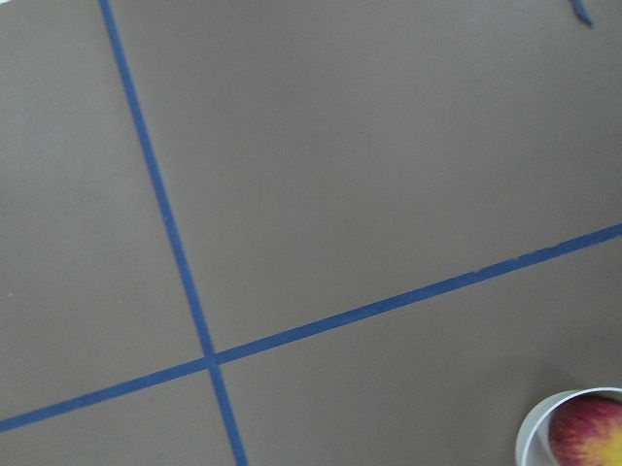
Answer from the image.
Q1. How far off is the spot at pixel (x=30, y=216) from whoever took this picture?
A1. approximately 16.4 in

Q2. Guess how far the spot at pixel (x=443, y=288) is from the lens.
A2. approximately 14.8 in

Q3. How far is the spot at pixel (x=206, y=327) from me, looking through this camera?
A3. approximately 15.4 in

Q4. What is the distance between the camera and the spot at pixel (x=15, y=440)?
A4. approximately 15.5 in

Q5. Distance of the spot at pixel (x=433, y=122) from the lens?
A5. approximately 15.5 in

Q6. From the viewpoint of this shot, is the spot at pixel (x=504, y=188) under 9 in away? Answer yes or no.
A6. no

Q7. How far away does the spot at pixel (x=22, y=79) sit from the point where this was shot?
A7. approximately 17.1 in

